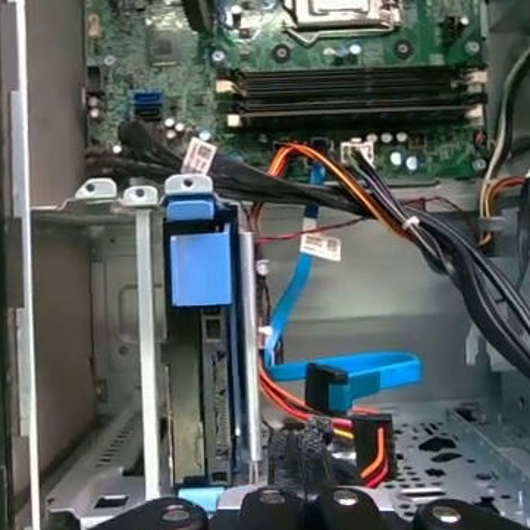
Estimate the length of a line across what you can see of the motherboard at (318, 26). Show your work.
Physical size ≈ 24.1 cm
Edges: (87, 26), (479, 26)
Apparent size = 479 - 87 = 392 px
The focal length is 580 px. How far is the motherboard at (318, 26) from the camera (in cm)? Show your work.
Distance from the camera = focal length × physical size / apparent size = 580 × 24.1 / 392 = 35.7 cm
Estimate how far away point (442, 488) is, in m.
0.26
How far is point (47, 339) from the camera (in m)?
0.28
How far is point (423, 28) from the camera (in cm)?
35.8
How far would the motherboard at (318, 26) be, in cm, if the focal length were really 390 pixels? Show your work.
Distance from the camera = focal length × physical size / apparent size = 390 × 24.1 / 392 = 24.0 cm
